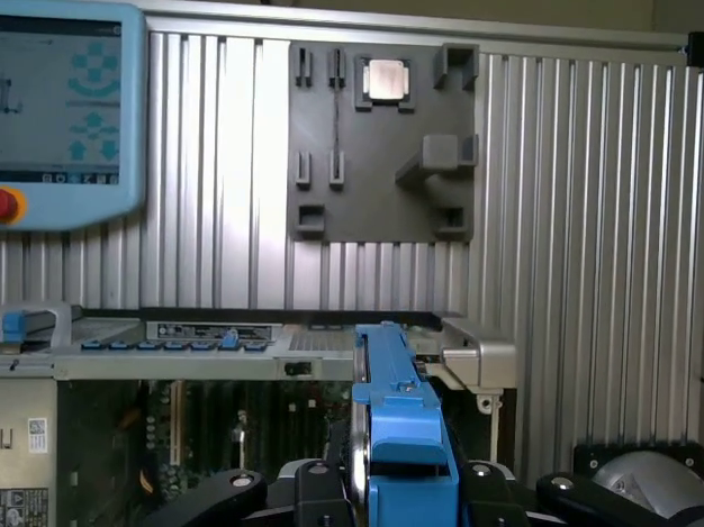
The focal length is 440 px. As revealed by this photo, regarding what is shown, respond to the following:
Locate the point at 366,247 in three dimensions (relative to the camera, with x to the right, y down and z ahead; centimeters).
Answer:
(1.6, -1.8, 49.6)

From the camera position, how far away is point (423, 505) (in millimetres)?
92

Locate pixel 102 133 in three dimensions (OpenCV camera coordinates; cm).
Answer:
(-24.8, -13.0, 43.7)

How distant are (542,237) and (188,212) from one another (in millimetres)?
400

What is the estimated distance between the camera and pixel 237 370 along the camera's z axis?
1.052 ft

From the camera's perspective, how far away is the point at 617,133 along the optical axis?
0.518 metres

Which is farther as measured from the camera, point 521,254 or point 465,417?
point 521,254

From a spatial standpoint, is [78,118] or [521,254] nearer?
[78,118]

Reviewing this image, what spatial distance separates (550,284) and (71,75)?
55.8 cm

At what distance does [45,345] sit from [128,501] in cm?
20.0

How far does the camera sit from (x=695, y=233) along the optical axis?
0.527 m

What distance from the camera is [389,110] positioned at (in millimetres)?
488

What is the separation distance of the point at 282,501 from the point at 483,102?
499 millimetres

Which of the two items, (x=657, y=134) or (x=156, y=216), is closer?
(x=156, y=216)

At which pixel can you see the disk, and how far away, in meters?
[397,439], 0.096 meters

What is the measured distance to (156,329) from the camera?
1.507 feet

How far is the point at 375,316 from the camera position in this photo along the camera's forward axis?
0.479 m

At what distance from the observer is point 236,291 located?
0.483 meters
